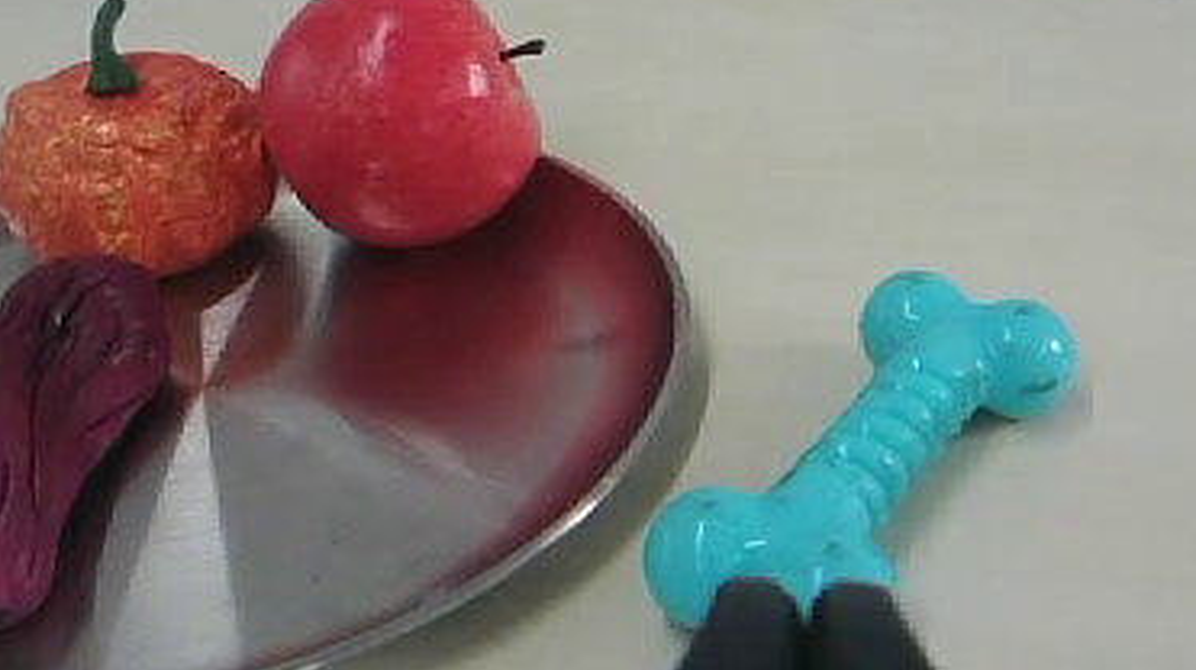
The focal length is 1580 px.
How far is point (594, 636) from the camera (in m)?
0.364
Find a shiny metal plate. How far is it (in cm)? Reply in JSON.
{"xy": [388, 465], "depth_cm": 40.7}
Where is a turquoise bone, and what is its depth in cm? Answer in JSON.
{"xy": [868, 442], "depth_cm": 37.6}
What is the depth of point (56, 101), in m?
0.464
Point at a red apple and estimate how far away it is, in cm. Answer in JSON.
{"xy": [401, 104], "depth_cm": 45.2}
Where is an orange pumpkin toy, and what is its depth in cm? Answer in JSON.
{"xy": [130, 162], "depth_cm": 45.5}
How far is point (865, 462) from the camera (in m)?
0.371
